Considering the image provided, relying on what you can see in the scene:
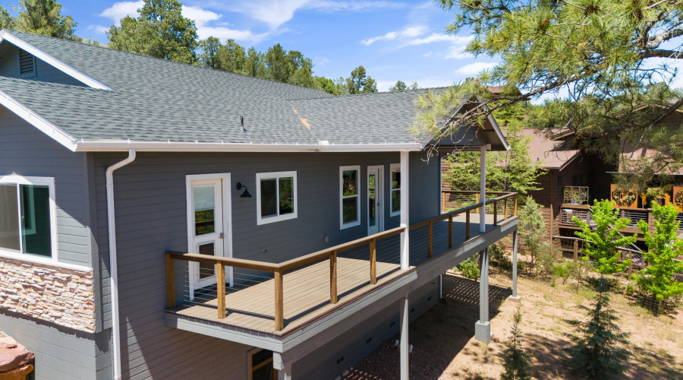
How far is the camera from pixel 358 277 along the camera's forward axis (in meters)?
7.76

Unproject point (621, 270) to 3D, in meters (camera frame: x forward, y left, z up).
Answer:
(16.11, -10.45, -3.02)

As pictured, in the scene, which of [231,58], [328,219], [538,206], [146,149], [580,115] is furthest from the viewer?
[231,58]

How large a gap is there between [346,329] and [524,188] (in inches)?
611

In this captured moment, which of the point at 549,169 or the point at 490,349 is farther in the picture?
the point at 549,169

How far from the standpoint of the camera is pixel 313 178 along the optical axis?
9.02 metres

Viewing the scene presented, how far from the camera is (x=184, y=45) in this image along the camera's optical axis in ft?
132

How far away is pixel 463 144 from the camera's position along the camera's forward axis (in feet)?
38.0

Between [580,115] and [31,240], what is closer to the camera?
[31,240]

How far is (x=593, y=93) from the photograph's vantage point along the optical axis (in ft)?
24.6

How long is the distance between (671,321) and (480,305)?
6.77 metres

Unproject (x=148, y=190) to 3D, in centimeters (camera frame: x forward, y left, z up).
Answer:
(589, 264, -1)

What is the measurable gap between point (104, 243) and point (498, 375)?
337 inches

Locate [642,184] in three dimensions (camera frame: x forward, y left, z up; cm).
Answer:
(768, -536, 10)

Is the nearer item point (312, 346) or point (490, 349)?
point (312, 346)

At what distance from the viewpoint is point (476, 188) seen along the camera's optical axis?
21.0 m

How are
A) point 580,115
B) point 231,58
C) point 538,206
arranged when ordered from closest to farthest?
point 580,115, point 538,206, point 231,58

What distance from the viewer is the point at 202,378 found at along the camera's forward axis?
258 inches

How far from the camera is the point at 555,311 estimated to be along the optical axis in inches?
546

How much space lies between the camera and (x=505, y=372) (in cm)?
948

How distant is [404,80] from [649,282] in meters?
41.7

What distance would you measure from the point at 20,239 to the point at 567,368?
36.9 ft

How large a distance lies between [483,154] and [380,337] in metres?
5.69
